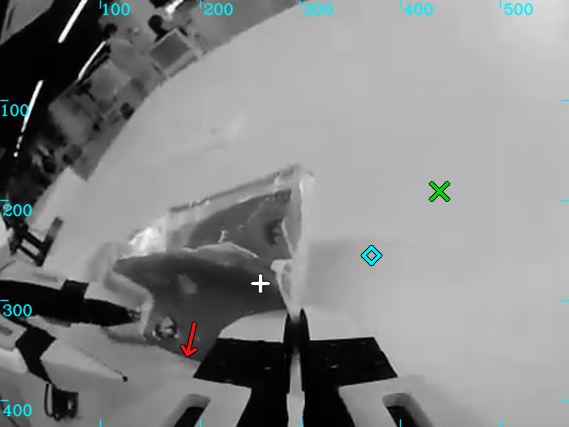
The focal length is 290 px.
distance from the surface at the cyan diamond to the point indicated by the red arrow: 13.4 cm
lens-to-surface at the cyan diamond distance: 16.6 cm
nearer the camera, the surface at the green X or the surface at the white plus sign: the surface at the white plus sign
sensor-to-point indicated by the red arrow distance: 16.4 cm
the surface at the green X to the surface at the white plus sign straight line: 12.1 cm
